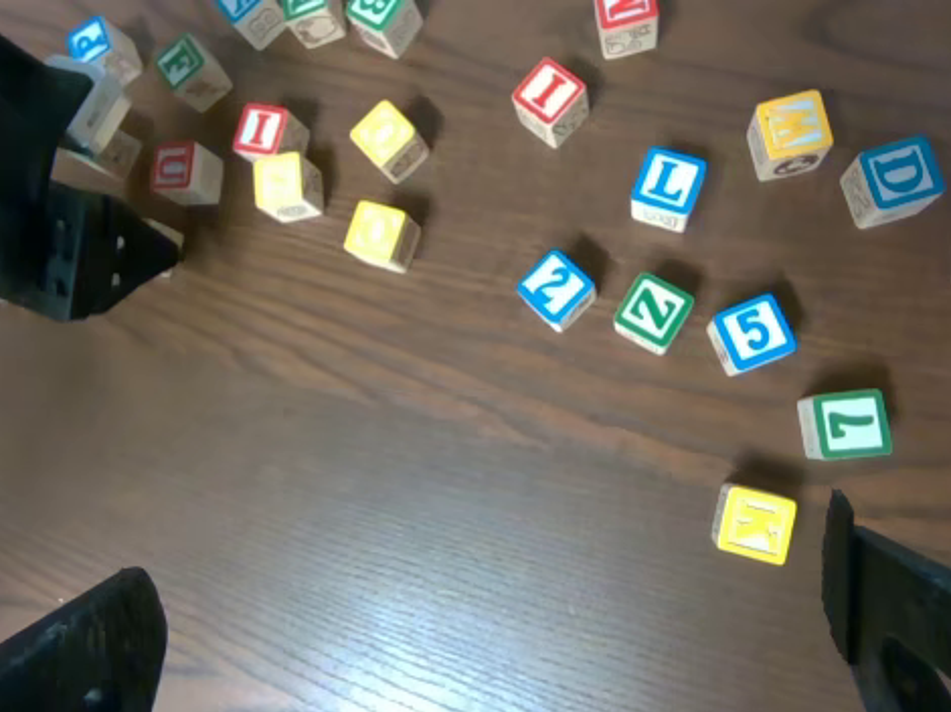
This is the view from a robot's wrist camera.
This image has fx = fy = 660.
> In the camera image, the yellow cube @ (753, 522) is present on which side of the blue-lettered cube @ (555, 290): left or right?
right
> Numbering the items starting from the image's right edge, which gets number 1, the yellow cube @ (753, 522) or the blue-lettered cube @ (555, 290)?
the yellow cube
